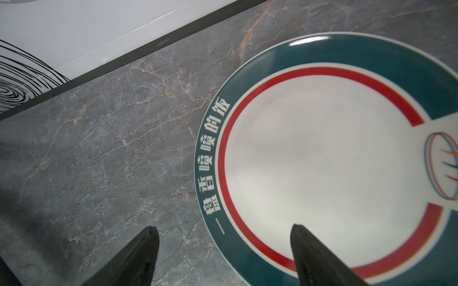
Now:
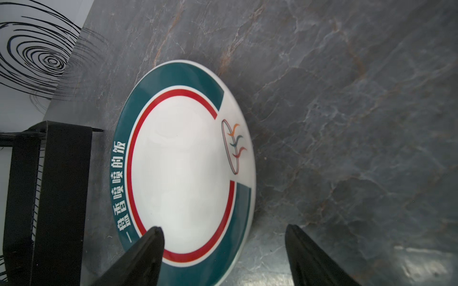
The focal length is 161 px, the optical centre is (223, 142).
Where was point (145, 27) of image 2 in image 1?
[174, 237]
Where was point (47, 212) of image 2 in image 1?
out of view
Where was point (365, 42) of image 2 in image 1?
out of view
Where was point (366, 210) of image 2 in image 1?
out of view
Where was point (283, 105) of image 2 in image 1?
out of view
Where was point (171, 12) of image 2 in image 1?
[219, 270]
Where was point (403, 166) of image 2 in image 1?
out of view
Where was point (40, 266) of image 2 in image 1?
out of view
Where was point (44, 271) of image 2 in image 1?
out of view
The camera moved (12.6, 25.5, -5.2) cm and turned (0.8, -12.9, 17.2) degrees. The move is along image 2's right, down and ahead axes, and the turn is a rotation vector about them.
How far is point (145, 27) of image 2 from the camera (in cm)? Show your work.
Same point in image 1: (174, 237)
Lens distortion: small, but non-square pixels can throw off triangulation
Depth ~ 22.6 cm
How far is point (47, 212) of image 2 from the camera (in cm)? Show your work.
Same point in image 1: out of view, so can't triangulate
Depth ~ 21.0 cm
